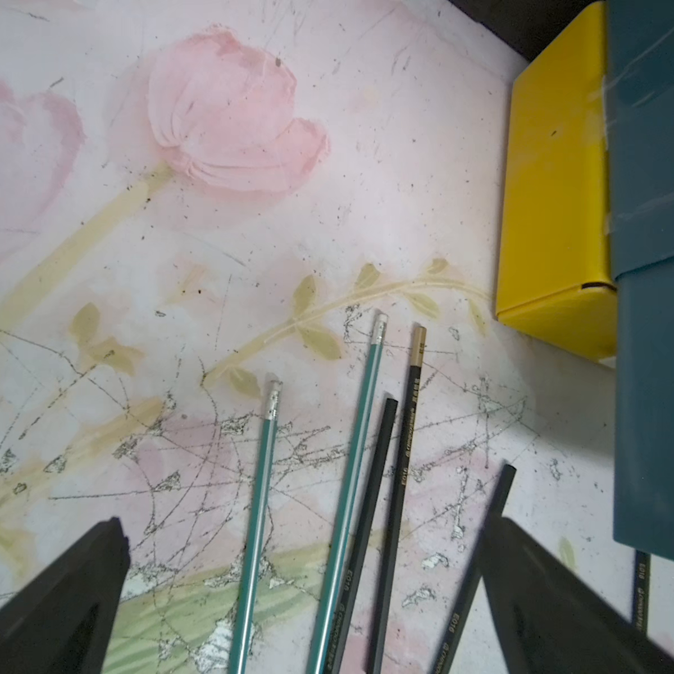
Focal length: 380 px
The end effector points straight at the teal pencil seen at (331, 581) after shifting one centimetre right and eleven centimetres down.
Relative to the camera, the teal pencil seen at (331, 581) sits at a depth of nineteen centimetres.
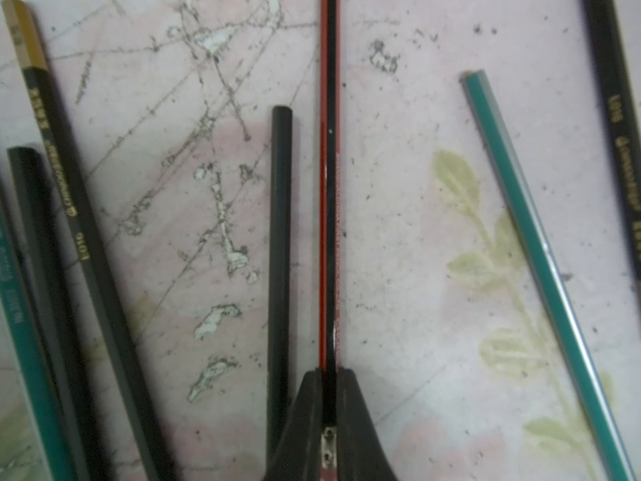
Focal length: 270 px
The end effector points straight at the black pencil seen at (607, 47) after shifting eleven centimetres right and ten centimetres up.
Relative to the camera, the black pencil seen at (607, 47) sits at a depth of ten centimetres.
